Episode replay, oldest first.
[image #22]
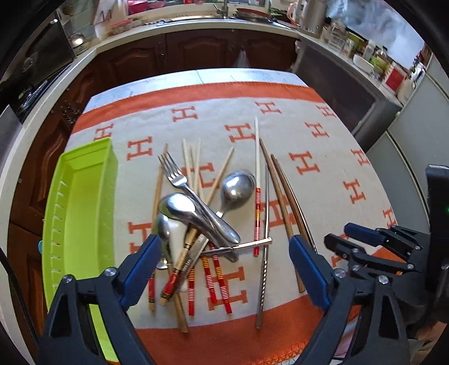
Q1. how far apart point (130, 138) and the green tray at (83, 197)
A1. 0.13 m.

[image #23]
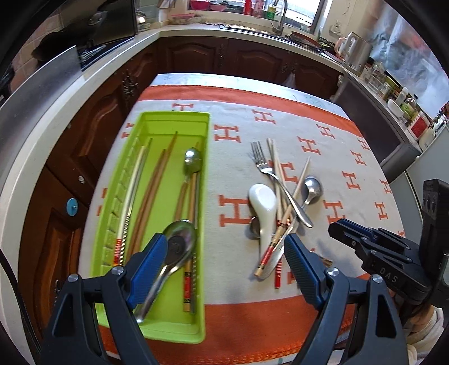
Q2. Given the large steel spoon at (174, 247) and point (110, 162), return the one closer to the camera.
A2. The large steel spoon at (174, 247).

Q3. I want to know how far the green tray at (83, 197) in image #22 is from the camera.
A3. 0.21 m.

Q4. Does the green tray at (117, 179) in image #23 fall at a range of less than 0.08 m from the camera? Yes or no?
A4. No.

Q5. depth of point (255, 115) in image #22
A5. 0.31 m.

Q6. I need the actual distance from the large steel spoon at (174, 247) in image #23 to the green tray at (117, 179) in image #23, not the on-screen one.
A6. 0.11 m.

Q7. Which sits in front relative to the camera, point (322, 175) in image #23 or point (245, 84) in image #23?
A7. Point (322, 175) in image #23.

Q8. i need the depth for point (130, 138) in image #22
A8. 0.27 m.

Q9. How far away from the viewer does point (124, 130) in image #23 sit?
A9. 0.27 m.

